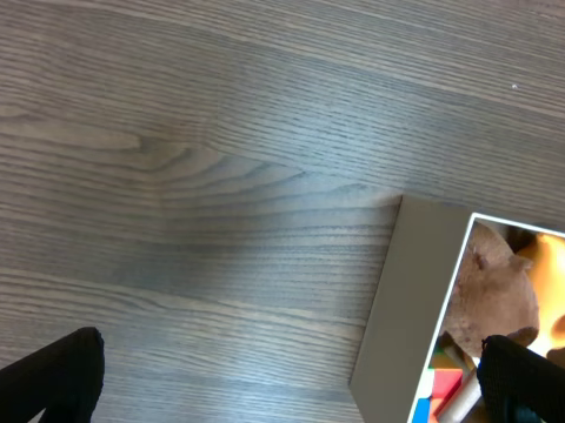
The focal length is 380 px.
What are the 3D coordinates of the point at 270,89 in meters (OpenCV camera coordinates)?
(-0.010, -0.097, 0.305)

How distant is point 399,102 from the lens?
31.6 cm

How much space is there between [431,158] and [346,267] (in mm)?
120

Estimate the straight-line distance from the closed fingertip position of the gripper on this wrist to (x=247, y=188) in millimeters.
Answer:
228

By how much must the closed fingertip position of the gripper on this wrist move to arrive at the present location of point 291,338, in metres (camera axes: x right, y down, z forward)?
(0.006, 0.079, 0.243)

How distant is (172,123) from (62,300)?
0.168 m

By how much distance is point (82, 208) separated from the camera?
304 mm

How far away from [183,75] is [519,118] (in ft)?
0.948

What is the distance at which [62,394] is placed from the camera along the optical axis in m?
0.080

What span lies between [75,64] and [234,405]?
1.019 feet

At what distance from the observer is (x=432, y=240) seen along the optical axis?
0.864 feet

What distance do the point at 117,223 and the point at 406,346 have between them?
0.239m

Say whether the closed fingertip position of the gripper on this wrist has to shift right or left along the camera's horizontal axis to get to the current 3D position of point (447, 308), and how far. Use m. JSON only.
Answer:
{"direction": "right", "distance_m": 0.105}

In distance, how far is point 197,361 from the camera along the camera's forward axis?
33.2 centimetres

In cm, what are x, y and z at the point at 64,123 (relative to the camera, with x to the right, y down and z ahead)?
(-16.5, -6.6, 29.4)

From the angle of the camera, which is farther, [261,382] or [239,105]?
[261,382]

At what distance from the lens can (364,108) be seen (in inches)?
12.37

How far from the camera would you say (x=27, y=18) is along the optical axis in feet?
0.920

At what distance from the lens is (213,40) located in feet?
0.968

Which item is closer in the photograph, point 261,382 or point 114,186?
point 114,186

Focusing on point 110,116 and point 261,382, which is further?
point 261,382

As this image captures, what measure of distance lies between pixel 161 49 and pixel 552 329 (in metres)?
0.370

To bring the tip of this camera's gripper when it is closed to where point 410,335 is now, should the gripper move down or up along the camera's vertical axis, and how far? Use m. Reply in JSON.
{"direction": "down", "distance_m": 0.053}

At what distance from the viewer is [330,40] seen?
30.3 centimetres

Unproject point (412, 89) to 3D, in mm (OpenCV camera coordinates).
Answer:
(109, -102, 316)
